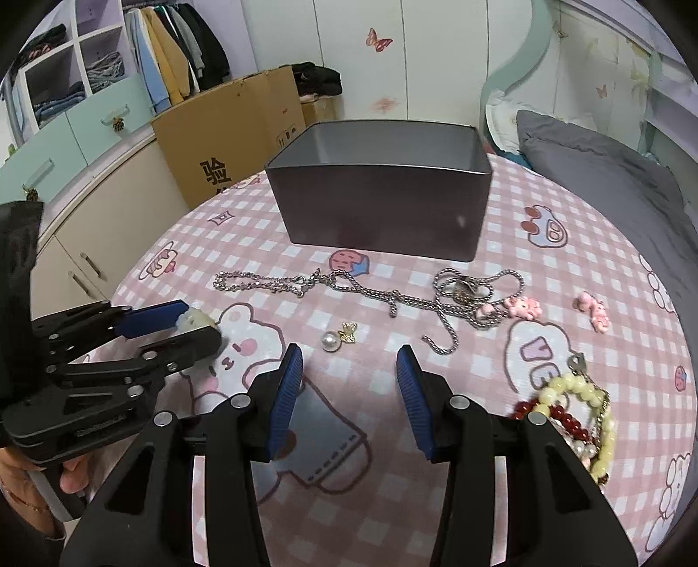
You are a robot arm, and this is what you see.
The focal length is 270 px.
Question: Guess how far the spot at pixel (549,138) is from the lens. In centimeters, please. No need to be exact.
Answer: The spot at pixel (549,138) sits about 73cm away.

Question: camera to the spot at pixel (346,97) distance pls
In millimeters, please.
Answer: It's 1115mm away.

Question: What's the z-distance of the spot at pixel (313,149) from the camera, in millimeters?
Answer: About 185mm.

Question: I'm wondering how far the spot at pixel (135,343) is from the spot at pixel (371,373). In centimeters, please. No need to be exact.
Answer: 18cm or so.

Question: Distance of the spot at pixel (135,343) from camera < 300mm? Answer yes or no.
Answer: yes

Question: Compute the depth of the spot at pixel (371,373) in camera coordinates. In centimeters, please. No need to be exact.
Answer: Close to 13cm.

